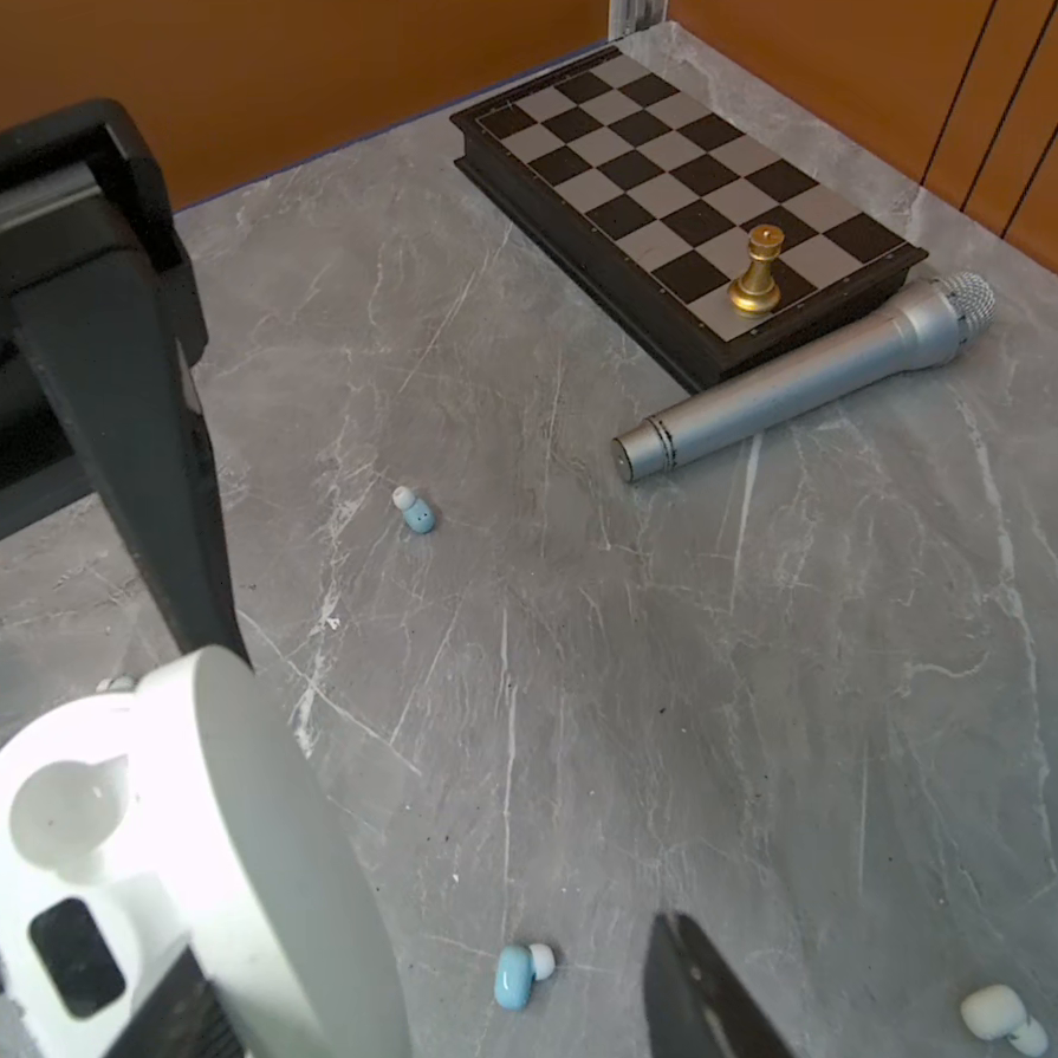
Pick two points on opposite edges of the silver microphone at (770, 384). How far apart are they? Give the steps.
True size ~ 23.3 cm
Edge pixels: (613, 446), (994, 297)
Size in the image = sqrt((994 - 613)**2 + (446 - 297)**2) = 409 px
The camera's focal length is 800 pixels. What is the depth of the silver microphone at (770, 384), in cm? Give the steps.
Distance = focal length * true size / size in the image = 800 * 23.3 / 409 = 45.6 cm
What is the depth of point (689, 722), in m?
0.375
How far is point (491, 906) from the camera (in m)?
0.340
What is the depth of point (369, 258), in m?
0.595
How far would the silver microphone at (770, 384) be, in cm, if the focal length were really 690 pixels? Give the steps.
Distance = focal length * true size / size in the image = 690 * 23.3 / 409 = 39.3 cm
